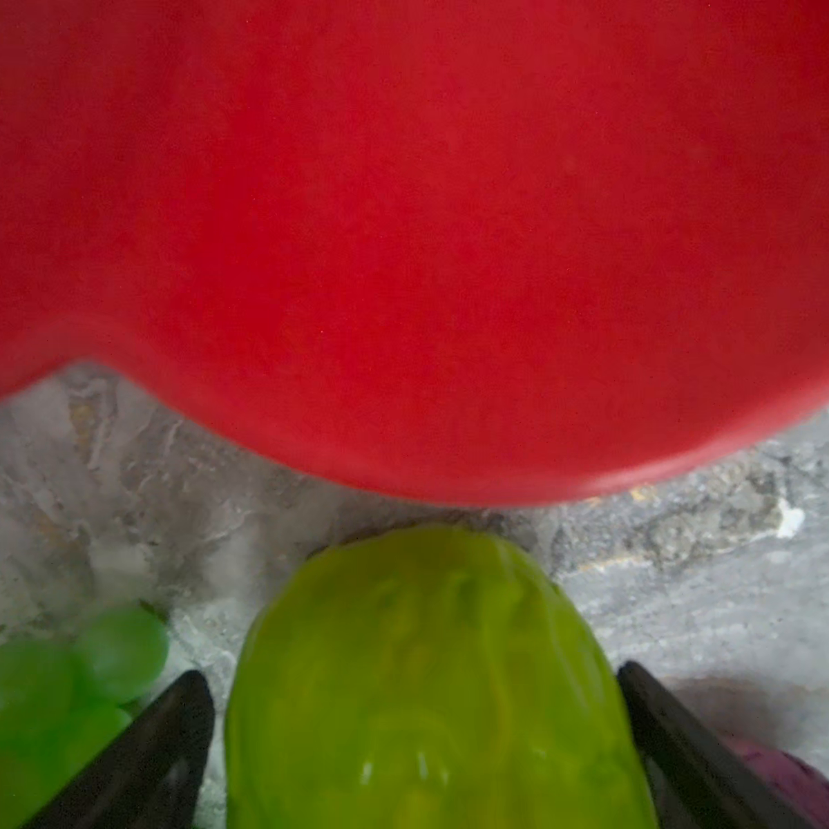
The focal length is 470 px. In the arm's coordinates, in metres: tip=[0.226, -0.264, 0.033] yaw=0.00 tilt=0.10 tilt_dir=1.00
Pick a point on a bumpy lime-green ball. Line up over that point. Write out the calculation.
Bumpy lime-green ball: at (429, 633)
Going straight down, the gripper lands at: (400, 608)
Gap right in the image ≈ 0.002 m
Gap up in the image ≈ 0.033 m, ignoring height (the point only appears below the landing spot because of the viewpoint)
Image right, in the arm's axes = (cos(yaw), sin(yaw)) = (cos(0.00), sin(0.00)) = (1.000, 0.000)
Image up, in the arm's axes = (-sin(yaw), cos(yaw)) = (0.000, 1.000)
Move = gap right × image right + gap up × image up = 0.002 × (1.000, 0.000) + 0.033 × (0.000, 1.000) = (0.002, 0.033) m
Goal = tip + move = (0.226, -0.264) + (0.002, 0.033) = (0.228, -0.231) m
Distance to move = √(0.002² + 0.033²) = 0.033 m
Lined up before the move (within 0.02 m)? 0.033 ≥ 0.02, so no
